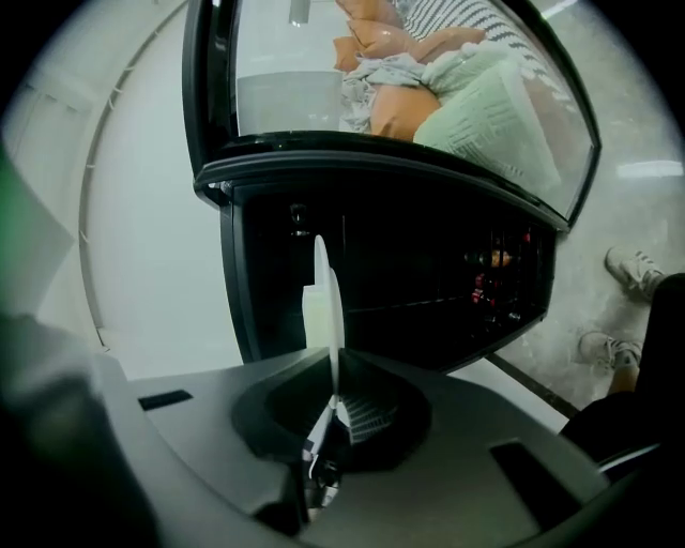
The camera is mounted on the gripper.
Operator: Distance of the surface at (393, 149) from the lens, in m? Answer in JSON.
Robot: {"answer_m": 0.147}
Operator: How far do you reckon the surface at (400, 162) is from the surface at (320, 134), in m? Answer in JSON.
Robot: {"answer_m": 0.089}
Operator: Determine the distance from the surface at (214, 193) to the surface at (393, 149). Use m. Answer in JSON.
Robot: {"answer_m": 0.214}
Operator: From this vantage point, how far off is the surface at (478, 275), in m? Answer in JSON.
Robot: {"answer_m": 0.529}
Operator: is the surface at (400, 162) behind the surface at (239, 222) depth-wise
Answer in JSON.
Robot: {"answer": false}
